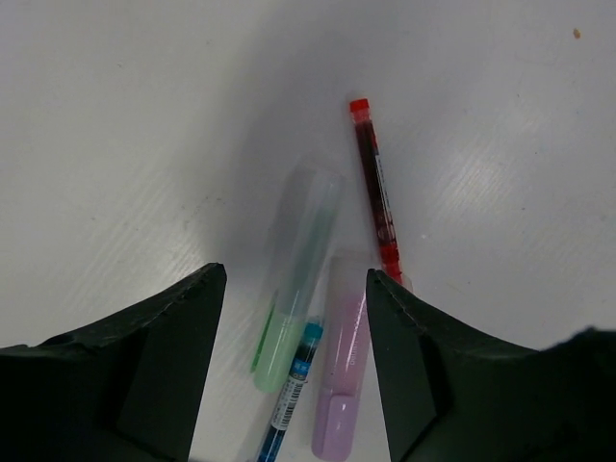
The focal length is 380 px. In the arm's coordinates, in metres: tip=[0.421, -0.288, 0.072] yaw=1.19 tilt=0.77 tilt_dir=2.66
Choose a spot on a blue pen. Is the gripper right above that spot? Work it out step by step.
Blue pen: at (290, 395)
Going straight down, the gripper lands at: (286, 254)
Gap right in the picture: about 0.002 m
Gap up in the picture: about -0.078 m
Picture right, in the arm's axes = (cos(yaw), sin(yaw)) = (cos(1.19), sin(1.19)) = (0.372, 0.928)
Picture up, in the arm's axes = (-sin(yaw), cos(yaw)) = (-0.928, 0.372)
Move = gap right * picture right + gap up * picture up = 0.002 * (0.372, 0.928) + (-0.078) * (-0.928, 0.372) = (0.073, -0.027) m
Target = tip + move = (0.421, -0.288) + (0.073, -0.027) = (0.494, -0.315) m
Length of the move = sqrt(0.073^2 + (-0.027)^2) = 0.078 m
Lined up (within 0.02 m)? 0.078 >= 0.02, so no
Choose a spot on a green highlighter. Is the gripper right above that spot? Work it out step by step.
Green highlighter: at (285, 322)
Going straight down, the gripper lands at: (286, 254)
Gap right in the picture: about 0.000 m
Gap up in the picture: about -0.037 m
Picture right, in the arm's axes = (cos(yaw), sin(yaw)) = (cos(1.19), sin(1.19)) = (0.372, 0.928)
Picture up, in the arm's axes = (-sin(yaw), cos(yaw)) = (-0.928, 0.372)
Move = gap right * picture right + gap up * picture up = 0.000 * (0.372, 0.928) + (-0.037) * (-0.928, 0.372) = (0.034, -0.014) m
Target = tip + move = (0.421, -0.288) + (0.034, -0.014) = (0.455, -0.302) m
Length of the move = sqrt(0.034^2 + (-0.014)^2) = 0.037 m
Lined up (within 0.02 m)? 0.037 >= 0.02, so no
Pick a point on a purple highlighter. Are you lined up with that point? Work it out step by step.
Purple highlighter: at (347, 331)
Going straight down, the gripper lands at: (286, 254)
Gap right in the picture: about 0.035 m
Gap up in the picture: about -0.045 m
Picture right, in the arm's axes = (cos(yaw), sin(yaw)) = (cos(1.19), sin(1.19)) = (0.372, 0.928)
Picture up, in the arm's axes = (-sin(yaw), cos(yaw)) = (-0.928, 0.372)
Move = gap right * picture right + gap up * picture up = 0.035 * (0.372, 0.928) + (-0.045) * (-0.928, 0.372) = (0.055, 0.016) m
Target = tip + move = (0.421, -0.288) + (0.055, 0.016) = (0.476, -0.272) m
Length of the move = sqrt(0.055^2 + 0.016^2) = 0.057 m
Lined up (within 0.02 m)? 0.057 >= 0.02, so no
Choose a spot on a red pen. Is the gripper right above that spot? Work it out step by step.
Red pen: at (360, 108)
Going straight down, the gripper lands at: (286, 254)
Gap right in the picture: about 0.036 m
Gap up in the picture: about 0.075 m
Picture right, in the arm's axes = (cos(yaw), sin(yaw)) = (cos(1.19), sin(1.19)) = (0.372, 0.928)
Picture up, in the arm's axes = (-sin(yaw), cos(yaw)) = (-0.928, 0.372)
Move = gap right * picture right + gap up * picture up = 0.036 * (0.372, 0.928) + 0.075 * (-0.928, 0.372) = (-0.056, 0.061) m
Target = tip + move = (0.421, -0.288) + (-0.056, 0.061) = (0.365, -0.227) m
Length of the move = sqrt((-0.056)^2 + 0.061^2) = 0.083 m
Lined up (within 0.02 m)? 0.083 >= 0.02, so no
